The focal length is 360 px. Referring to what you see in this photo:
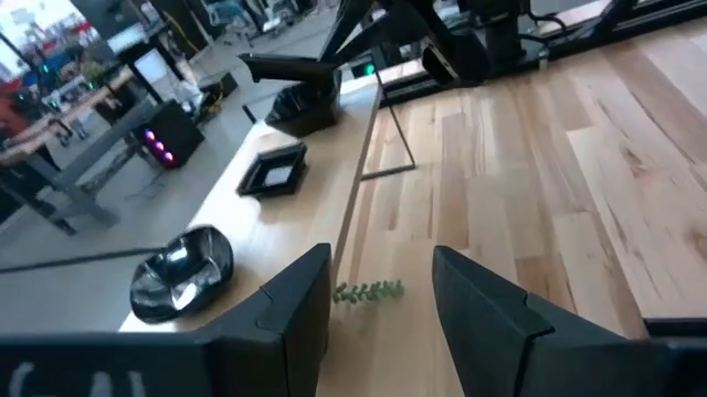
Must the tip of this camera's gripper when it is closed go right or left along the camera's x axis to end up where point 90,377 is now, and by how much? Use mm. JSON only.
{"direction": "left", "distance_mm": 37}

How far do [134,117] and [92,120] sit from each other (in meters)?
0.396

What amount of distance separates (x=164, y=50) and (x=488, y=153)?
450.0cm

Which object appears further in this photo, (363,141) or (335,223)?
(363,141)

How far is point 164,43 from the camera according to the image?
3999mm

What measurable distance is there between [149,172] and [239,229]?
3694 mm

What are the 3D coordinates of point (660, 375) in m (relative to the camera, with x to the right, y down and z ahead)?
(0.032, 0.018, 0.038)

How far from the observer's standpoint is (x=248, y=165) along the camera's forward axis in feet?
1.490

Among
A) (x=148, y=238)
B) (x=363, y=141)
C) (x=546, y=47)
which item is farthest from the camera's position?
(x=148, y=238)

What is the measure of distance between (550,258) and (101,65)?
4282 mm

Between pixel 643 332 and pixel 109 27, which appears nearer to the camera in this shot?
pixel 643 332

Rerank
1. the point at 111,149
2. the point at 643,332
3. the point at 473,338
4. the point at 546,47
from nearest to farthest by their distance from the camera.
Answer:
the point at 473,338, the point at 643,332, the point at 546,47, the point at 111,149

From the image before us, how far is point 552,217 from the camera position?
0.391 m

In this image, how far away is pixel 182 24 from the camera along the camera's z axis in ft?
13.661

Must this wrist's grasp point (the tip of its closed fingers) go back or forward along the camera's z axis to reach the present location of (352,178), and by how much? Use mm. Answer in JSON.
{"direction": "forward", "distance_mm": 232}

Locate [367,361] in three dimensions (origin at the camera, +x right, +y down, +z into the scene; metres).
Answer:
(0.012, 0.162, 0.362)

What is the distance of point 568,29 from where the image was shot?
642 mm

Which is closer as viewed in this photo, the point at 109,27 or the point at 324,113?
the point at 324,113

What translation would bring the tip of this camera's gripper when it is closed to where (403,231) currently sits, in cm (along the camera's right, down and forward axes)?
(5.3, 1.9, 36.2)

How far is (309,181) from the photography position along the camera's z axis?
36.9 cm

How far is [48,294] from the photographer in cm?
250.9

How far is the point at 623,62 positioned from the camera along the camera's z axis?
54.5 centimetres

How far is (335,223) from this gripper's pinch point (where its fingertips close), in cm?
19.7

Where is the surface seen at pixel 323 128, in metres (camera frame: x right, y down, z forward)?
(-0.039, -0.088, 0.429)

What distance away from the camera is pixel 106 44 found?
3637mm

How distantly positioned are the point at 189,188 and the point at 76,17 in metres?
2.323

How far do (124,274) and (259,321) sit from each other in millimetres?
2720
